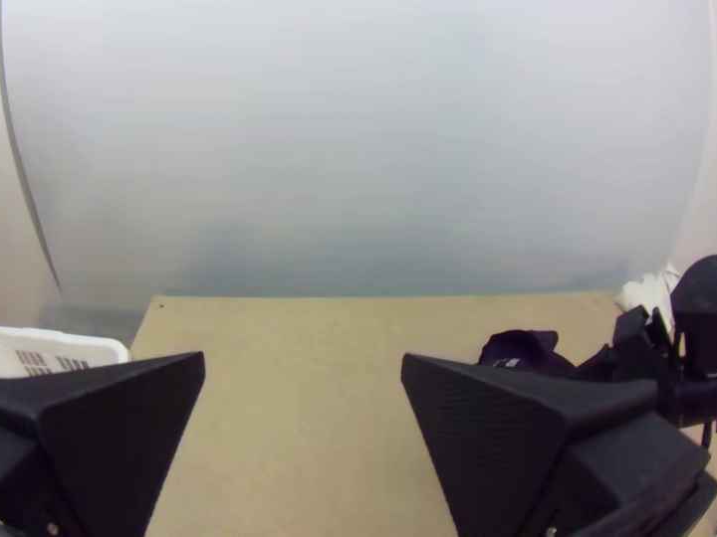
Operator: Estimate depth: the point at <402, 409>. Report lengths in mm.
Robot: That's 406mm.
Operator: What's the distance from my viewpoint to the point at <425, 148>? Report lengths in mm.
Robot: Its depth is about 577mm.
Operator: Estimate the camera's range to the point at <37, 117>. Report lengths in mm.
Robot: 403mm from the camera.
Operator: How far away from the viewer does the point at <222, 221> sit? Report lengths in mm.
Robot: The depth is 603mm.
